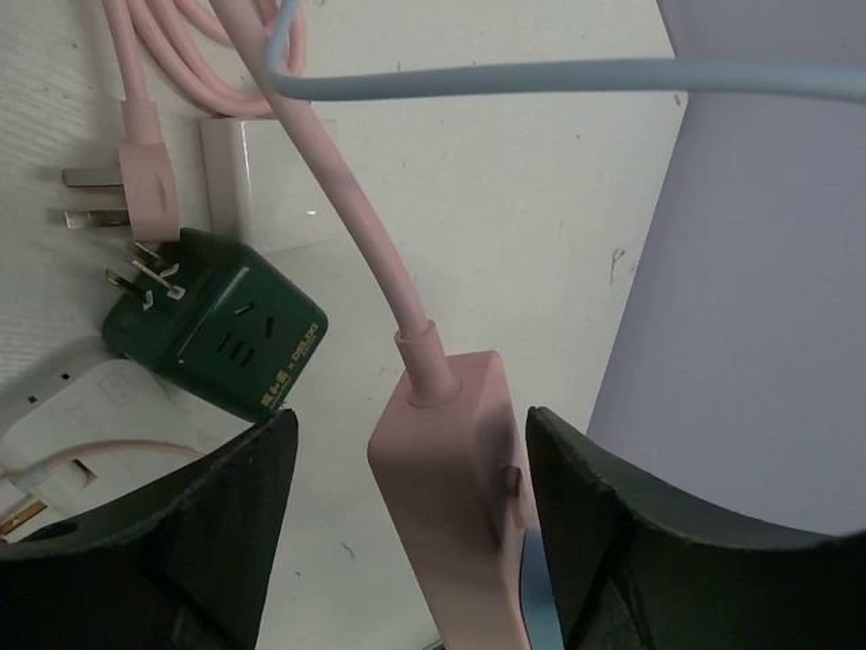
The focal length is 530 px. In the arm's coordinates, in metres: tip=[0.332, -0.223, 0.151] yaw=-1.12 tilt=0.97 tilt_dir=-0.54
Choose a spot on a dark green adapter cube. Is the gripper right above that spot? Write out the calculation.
Dark green adapter cube: at (230, 332)
Where the gripper would land: (412, 416)
Error right in the image ≈ -0.004 m
Error up in the image ≈ 0.005 m
Image right, in the arm's axes = (cos(yaw), sin(yaw)) = (cos(-1.12), sin(-1.12)) = (0.436, -0.900)
Image up, in the arm's axes = (-sin(yaw), cos(yaw)) = (0.900, 0.436)
Move = error right · image right + error up · image up = -0.004 · (0.436, -0.900) + 0.005 · (0.900, 0.436) = (0.003, 0.006) m
Goal = tip + move = (0.332, -0.223) + (0.003, 0.006) = (0.335, -0.217) m
Distance to move = √(0.003² + 0.006²) = 0.007 m
Lined up (within 0.02 m)? 0.007 < 0.02, so yes
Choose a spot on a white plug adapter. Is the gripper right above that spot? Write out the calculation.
White plug adapter: at (268, 203)
Where the gripper would land: (412, 416)
Error right in the image ≈ 0.036 m (as if seen from straight overhead; perspective puts the point's pixel left of the landing spot)
Error up in the image ≈ 0.045 m
Image right, in the arm's axes = (cos(yaw), sin(yaw)) = (cos(-1.12), sin(-1.12)) = (0.436, -0.900)
Image up, in the arm's axes = (-sin(yaw), cos(yaw)) = (0.900, 0.436)
Move = error right · image right + error up · image up = 0.036 · (0.436, -0.900) + 0.045 · (0.900, 0.436) = (0.056, -0.013) m
Goal = tip + move = (0.332, -0.223) + (0.056, -0.013) = (0.388, -0.236) m
Distance to move = √(0.056² + (-0.013)²) = 0.057 m
Lined up (within 0.02 m)? 0.057 ≥ 0.02, so no
